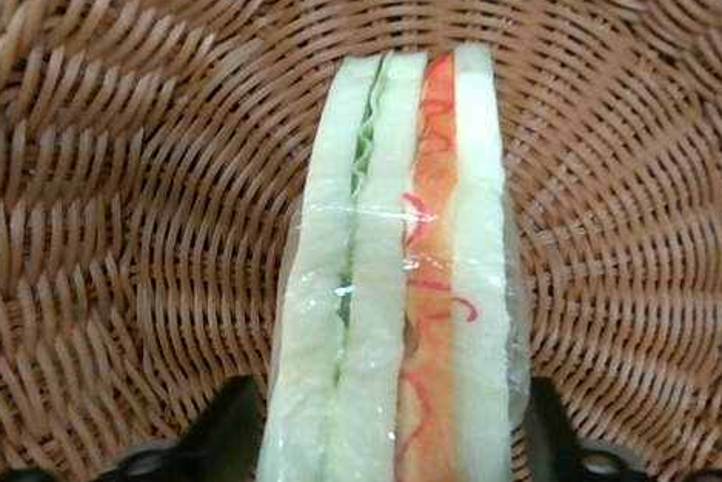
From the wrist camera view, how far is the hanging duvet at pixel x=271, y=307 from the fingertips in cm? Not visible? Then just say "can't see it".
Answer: can't see it
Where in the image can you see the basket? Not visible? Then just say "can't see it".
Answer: x=713, y=139
